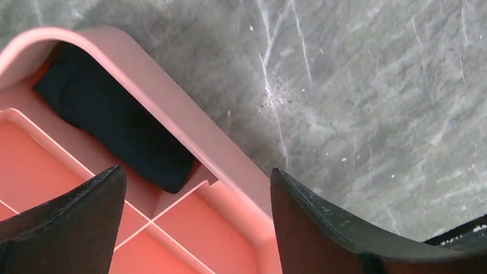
If I wanted my jaws lined up with the pink tray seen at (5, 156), how far would I slide sideways?
left 13.4 cm
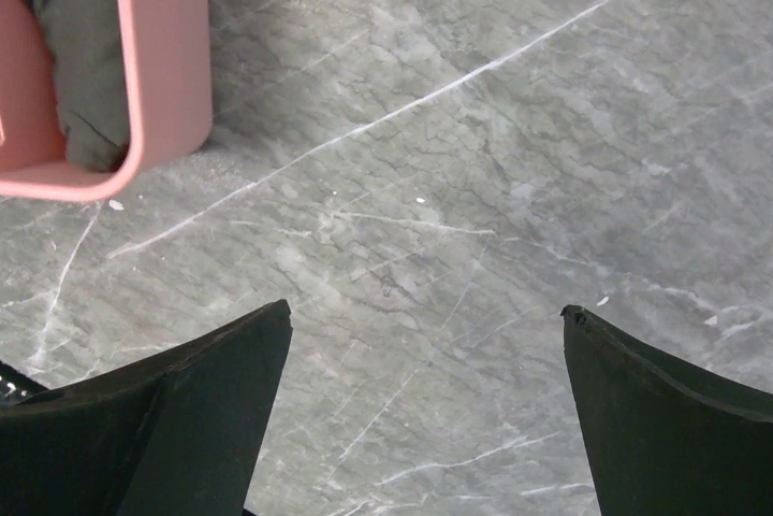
If I wanted my jaws lined up with the pink tray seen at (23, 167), how far would I slide sideways?
left 17.4 cm
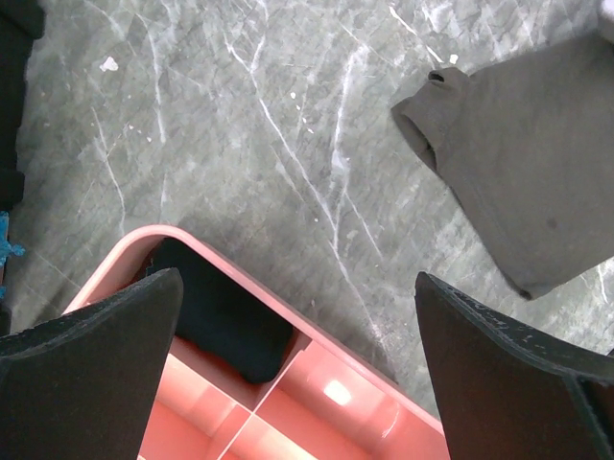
If I wanted my jaws lined up with the pink tray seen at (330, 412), how far would I slide sideways?
right 1.9 cm
